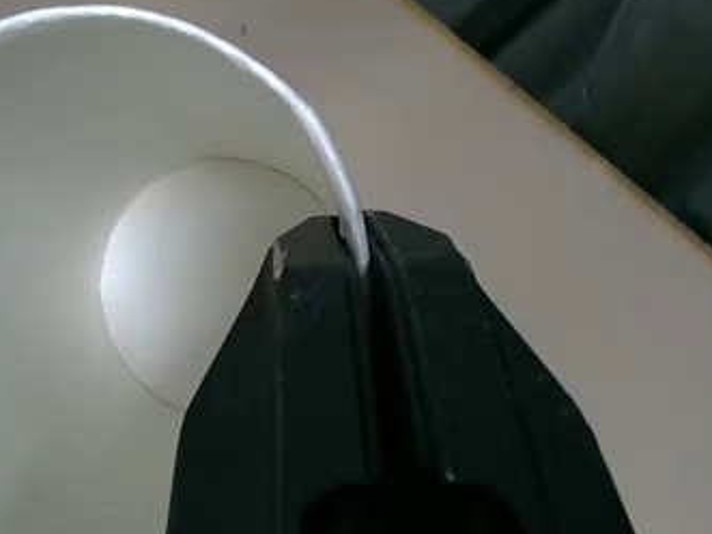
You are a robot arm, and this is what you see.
Prompt: Which is nearest the camera out of pixel (x=205, y=225) and pixel (x=304, y=388)?
Response: Pixel (x=304, y=388).

Prompt: How far away from the viewer does pixel (x=693, y=7) sit? Use inches.
Response: About 18.0 inches.

Prompt: Please report the distance between the lens and pixel (x=48, y=280). Use inches.
Response: About 5.4 inches.

Prompt: Distance between pixel (x=132, y=418) and pixel (x=693, y=7) please
Use inches.
Response: About 16.3 inches.

Prompt: Which is closest to the camera between pixel (x=132, y=418) and pixel (x=407, y=272)?
Response: Pixel (x=407, y=272).

Prompt: i need the depth for pixel (x=106, y=317)
Use inches.
Response: About 5.9 inches.

